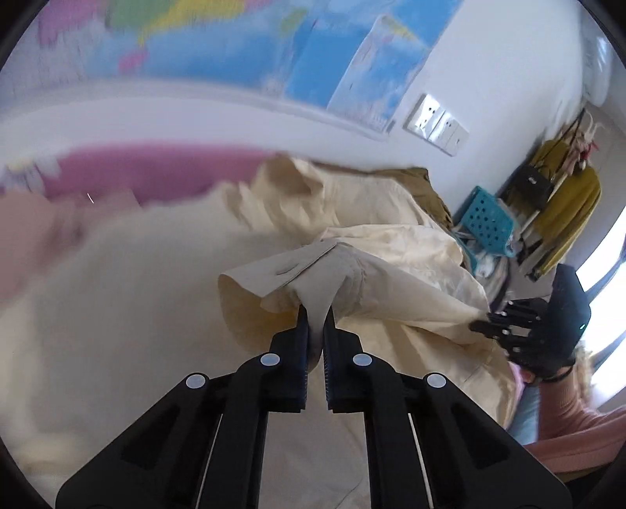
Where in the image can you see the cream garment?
[396,251]

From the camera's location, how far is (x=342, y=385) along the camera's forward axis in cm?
7.2

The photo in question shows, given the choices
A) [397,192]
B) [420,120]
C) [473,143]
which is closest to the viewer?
[397,192]

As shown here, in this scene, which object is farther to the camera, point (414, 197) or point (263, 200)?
point (414, 197)

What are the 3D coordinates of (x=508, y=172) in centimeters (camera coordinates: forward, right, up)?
(83.5, 93.1, 38.6)

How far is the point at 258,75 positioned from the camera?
0.236 m

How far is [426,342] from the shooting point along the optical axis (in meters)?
0.238

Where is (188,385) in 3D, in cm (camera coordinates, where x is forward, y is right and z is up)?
(6.1, -4.1, -4.2)

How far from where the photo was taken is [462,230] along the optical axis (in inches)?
34.00

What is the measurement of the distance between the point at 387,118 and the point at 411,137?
0.300 ft

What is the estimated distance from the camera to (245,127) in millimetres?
289

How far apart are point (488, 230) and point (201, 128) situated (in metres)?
0.959

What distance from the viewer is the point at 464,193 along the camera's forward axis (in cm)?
75.9

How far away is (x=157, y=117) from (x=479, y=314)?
46.0 cm

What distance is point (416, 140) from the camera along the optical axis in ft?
1.468

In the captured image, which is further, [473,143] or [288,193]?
[473,143]

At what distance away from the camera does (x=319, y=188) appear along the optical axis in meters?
0.299

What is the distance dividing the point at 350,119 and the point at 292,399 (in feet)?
1.295
